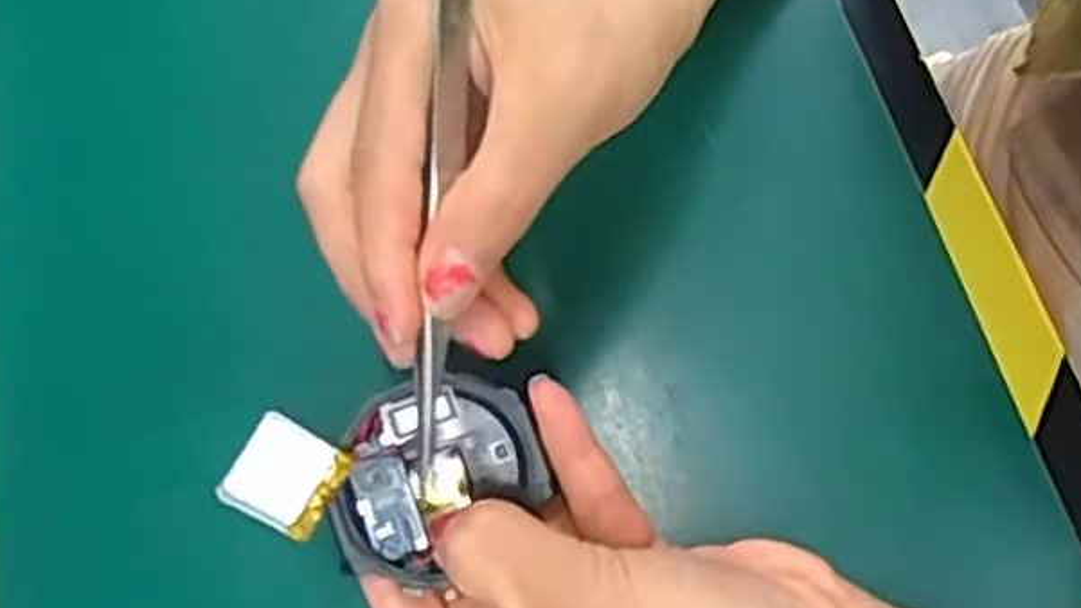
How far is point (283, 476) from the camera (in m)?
0.246
